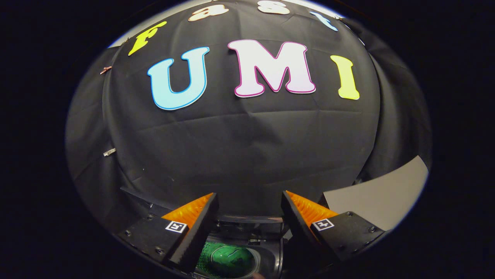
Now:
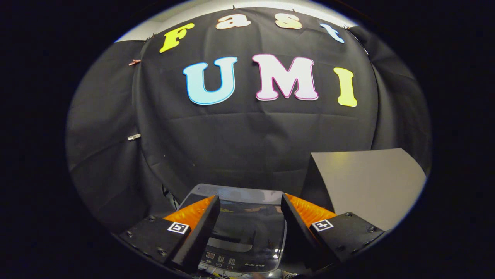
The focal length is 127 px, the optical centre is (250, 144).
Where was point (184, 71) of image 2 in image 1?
[148, 72]
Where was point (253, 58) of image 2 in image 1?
[229, 45]
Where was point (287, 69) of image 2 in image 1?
[275, 56]
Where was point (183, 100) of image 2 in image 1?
[149, 106]
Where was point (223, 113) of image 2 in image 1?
[195, 118]
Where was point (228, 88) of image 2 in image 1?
[198, 86]
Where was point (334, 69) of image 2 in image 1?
[331, 56]
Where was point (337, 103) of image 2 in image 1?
[338, 96]
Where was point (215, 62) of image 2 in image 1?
[183, 55]
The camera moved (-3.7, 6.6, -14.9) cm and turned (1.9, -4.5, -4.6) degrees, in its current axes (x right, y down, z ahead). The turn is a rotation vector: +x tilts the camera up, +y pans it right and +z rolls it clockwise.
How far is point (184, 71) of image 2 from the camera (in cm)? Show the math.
Match in image 1: (148, 72)
Lens distortion: too large to triangulate
Depth by eye: about 56.9 cm
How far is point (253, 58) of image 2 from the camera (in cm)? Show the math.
Match in image 1: (229, 45)
Lens distortion: too large to triangulate
Depth by eye: about 53.4 cm
